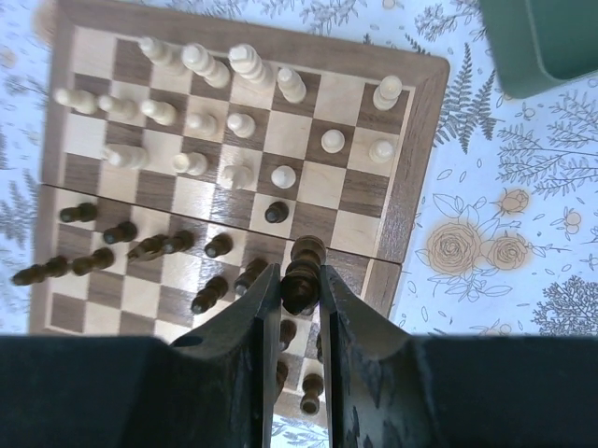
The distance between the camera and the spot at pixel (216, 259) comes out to 28 centimetres.
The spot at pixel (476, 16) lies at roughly 26 centimetres from the camera.
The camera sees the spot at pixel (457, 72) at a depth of 26 centimetres.
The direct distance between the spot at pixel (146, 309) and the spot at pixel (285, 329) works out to 12 centimetres.
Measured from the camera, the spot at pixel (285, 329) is 27 centimetres away.
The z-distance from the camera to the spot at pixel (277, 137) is 26 centimetres.
